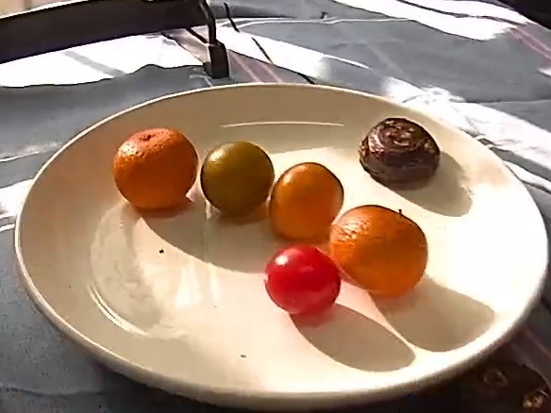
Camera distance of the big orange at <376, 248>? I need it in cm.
23.7 cm

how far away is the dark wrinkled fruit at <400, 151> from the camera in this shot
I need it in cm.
31.7 cm

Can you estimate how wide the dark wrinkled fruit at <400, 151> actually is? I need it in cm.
4.6 cm

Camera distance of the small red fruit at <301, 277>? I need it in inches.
9.4 in

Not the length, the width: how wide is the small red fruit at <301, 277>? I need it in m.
0.032 m

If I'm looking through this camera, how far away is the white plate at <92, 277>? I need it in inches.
10.3 in

